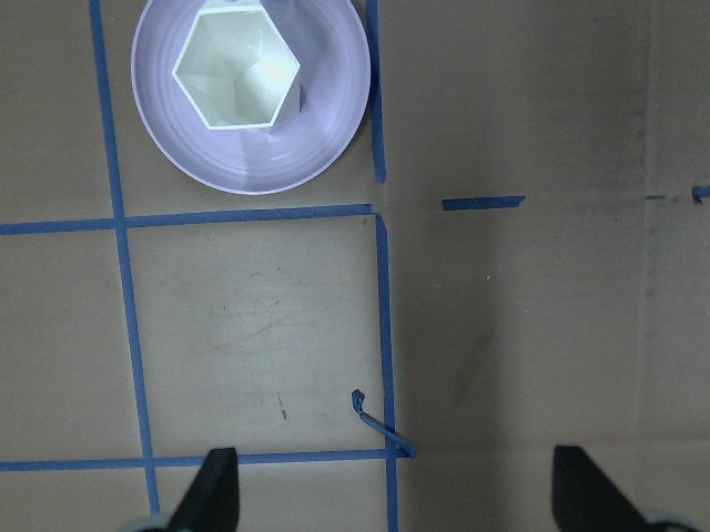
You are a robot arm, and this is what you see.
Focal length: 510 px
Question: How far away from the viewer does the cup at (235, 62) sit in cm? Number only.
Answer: 42.3

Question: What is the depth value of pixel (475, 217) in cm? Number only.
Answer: 46.4

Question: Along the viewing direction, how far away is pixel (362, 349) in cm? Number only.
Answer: 48.6

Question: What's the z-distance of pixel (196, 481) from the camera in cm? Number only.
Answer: 12.5

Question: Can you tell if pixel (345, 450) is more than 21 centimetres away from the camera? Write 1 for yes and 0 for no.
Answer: 1

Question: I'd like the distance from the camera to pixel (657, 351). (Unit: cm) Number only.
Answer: 48.1

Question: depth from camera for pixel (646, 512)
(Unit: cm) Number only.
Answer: 50.7

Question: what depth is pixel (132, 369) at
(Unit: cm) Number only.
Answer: 49.3

